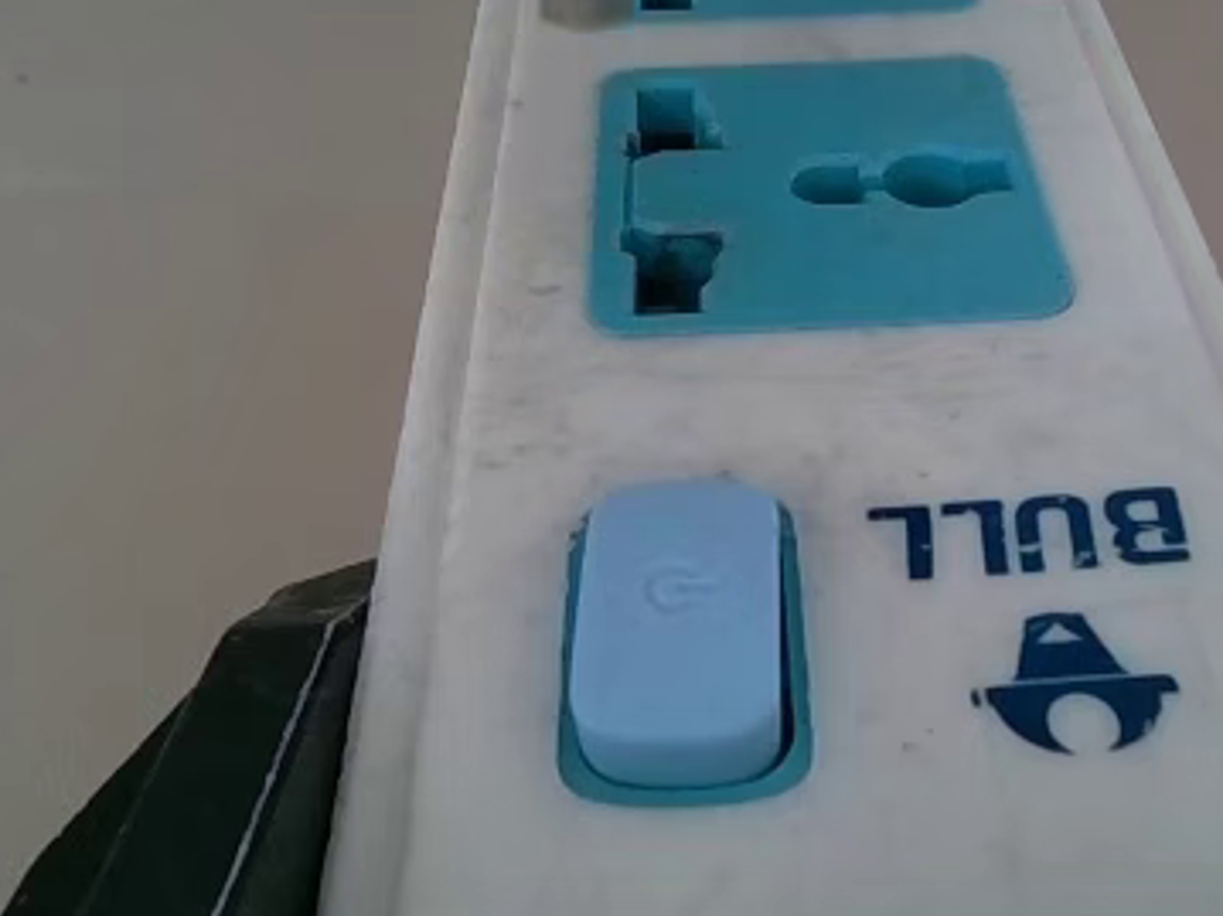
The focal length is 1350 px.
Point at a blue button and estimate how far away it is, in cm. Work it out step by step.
Position in the image: (679, 706)
Edges: (574, 635), (781, 635)
Span in the image = 781 - 574 = 207 px
Actual span: about 1.0 cm
Depth = focal length * actual span / span in the image = 1350 * 1.0 / 207 = 6.5 cm
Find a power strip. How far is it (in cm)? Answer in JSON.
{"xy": [846, 444], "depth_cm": 8.0}
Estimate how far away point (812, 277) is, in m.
0.090
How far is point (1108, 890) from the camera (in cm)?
6.2
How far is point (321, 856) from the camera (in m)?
0.066
